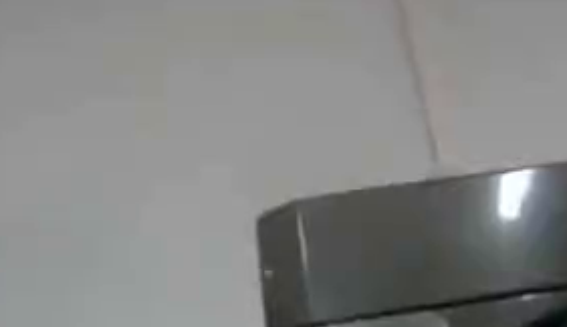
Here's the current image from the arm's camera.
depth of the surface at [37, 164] approximately 4.9 ft
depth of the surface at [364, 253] approximately 2.1 ft
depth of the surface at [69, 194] approximately 4.8 ft
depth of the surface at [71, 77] approximately 5.3 ft
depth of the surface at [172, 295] approximately 4.4 ft
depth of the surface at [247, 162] approximately 4.9 ft
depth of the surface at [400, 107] approximately 5.1 ft
